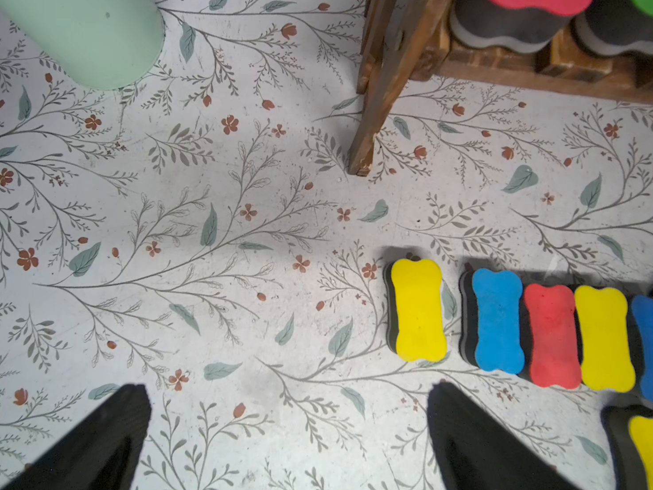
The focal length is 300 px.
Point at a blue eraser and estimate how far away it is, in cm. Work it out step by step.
Position in the image: (497, 288)
Edge pixels: (478, 322), (518, 321)
Size in pixels = sqrt((518 - 478)^2 + (322 - 321)^2) = 40 px
Physical size: about 3.1 cm
Depth = focal length * physical size / size in pixels = 300 * 3.1 / 40 = 23.2 cm
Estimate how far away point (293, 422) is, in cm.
23.5
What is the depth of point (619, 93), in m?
0.125
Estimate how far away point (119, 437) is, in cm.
8.2
